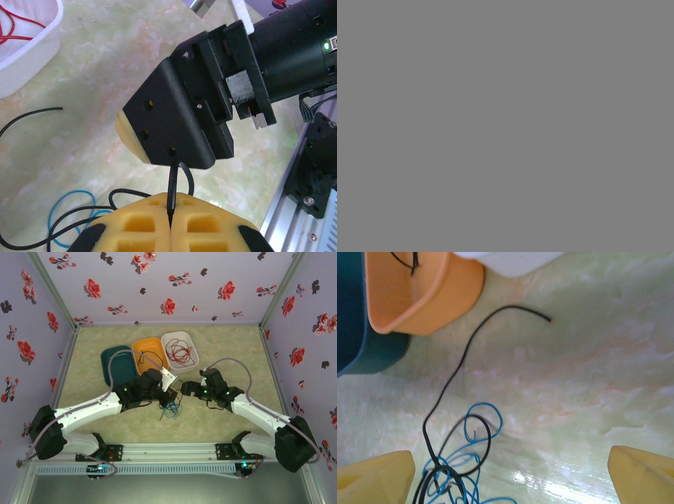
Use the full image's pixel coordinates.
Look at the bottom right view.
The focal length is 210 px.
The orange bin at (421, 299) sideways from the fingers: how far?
left by 0.084 m
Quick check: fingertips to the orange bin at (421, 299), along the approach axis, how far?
about 0.140 m
